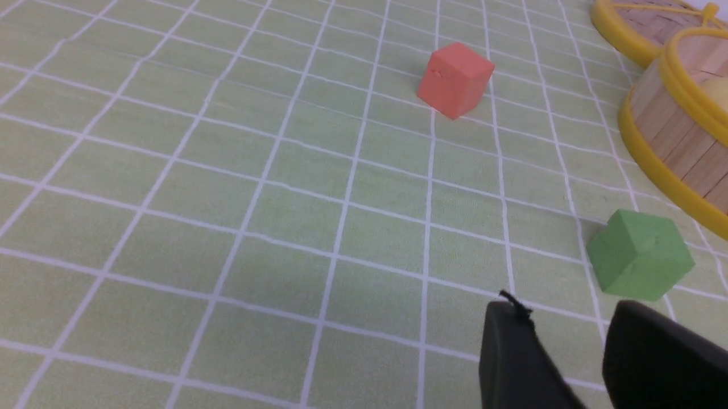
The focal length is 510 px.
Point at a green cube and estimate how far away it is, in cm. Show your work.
Pixel: (640, 254)
Endpoints: (601, 289), (673, 222)
Apparent span = sqrt((673 - 601)^2 + (289 - 222)^2) = 98 px
Real span: about 5.4 cm
Distance = focal length * real span / apparent span = 510 * 5.4 / 98 = 28.1 cm
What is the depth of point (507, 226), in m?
0.30
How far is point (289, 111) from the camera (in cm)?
33.0
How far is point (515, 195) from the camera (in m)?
0.33
